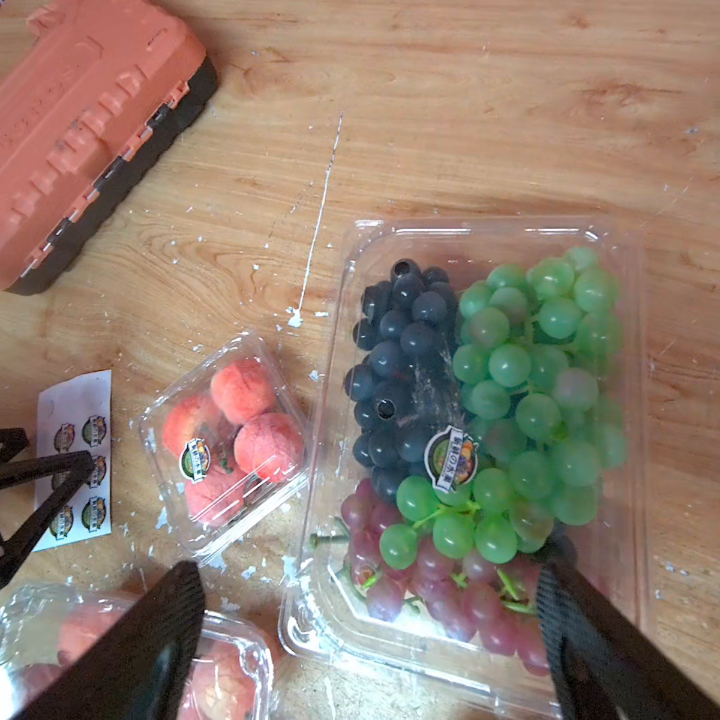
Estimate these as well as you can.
Input: Check the distance from my fingertips to the small peach box near [225, 443]. Answer in cm.
Output: Approximately 18.1 centimeters
Input: fingers to the grape box near [488, 399] how far
Answer in cm.
Output: Approximately 11.2 centimeters
Input: Give the lateral move that would center the gripper on the round sticker near [450, 458]. Answer in cm.
Output: Right 3.1 centimeters
Input: At what distance from the camera does the round sticker near [450, 458] appear? Answer in cm.
Output: Approximately 16.6 centimeters
